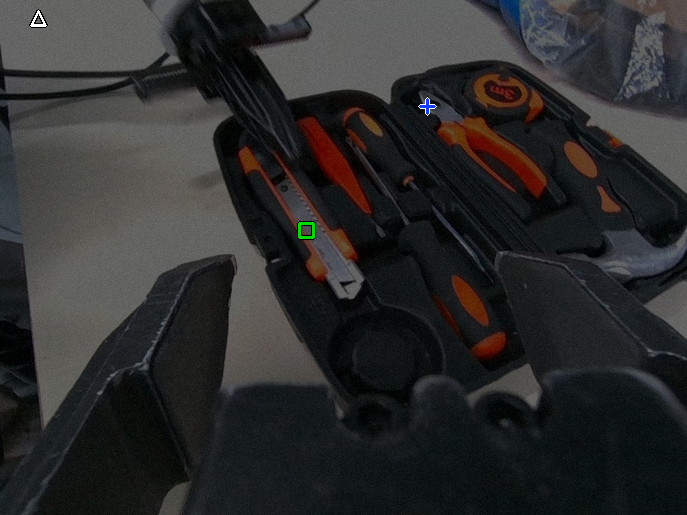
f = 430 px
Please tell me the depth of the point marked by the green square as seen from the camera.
About 24.6 cm
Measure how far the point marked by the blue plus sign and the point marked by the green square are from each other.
About 17.0 cm
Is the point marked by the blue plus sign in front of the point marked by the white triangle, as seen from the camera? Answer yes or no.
Yes
